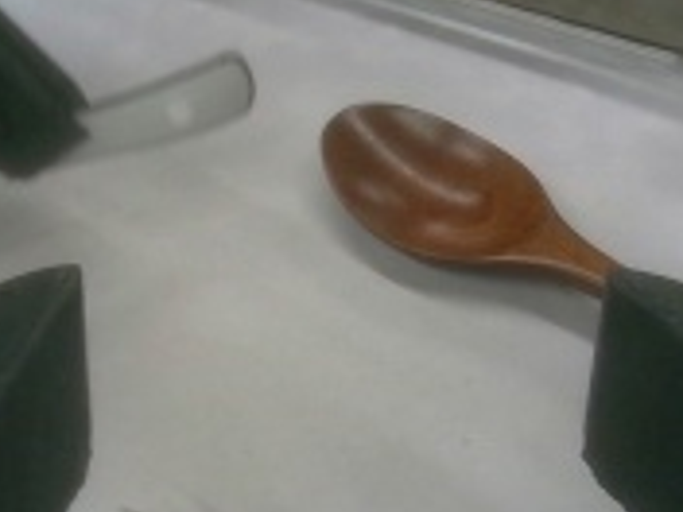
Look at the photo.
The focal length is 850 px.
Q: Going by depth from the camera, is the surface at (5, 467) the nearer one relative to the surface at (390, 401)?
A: Yes
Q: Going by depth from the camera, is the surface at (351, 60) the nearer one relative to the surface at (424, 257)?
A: No
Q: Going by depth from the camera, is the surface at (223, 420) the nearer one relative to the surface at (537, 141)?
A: Yes
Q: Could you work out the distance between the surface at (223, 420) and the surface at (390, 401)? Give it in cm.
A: 3.9
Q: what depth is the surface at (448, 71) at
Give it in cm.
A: 26.2
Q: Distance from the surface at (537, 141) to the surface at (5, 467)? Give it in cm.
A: 19.3
